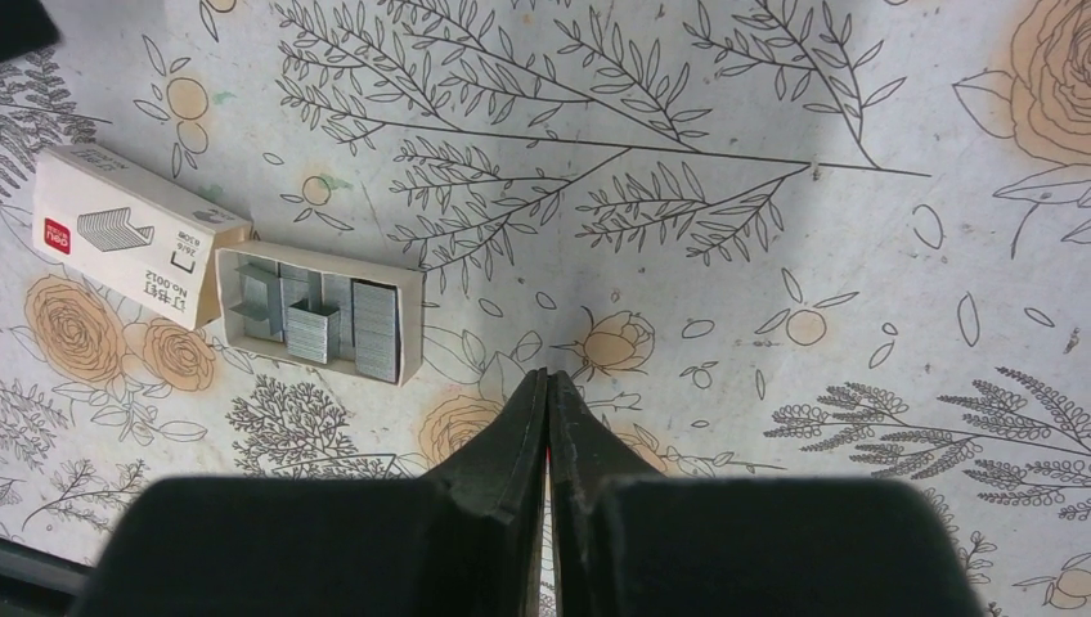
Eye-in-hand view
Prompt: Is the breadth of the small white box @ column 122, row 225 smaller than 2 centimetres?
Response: nope

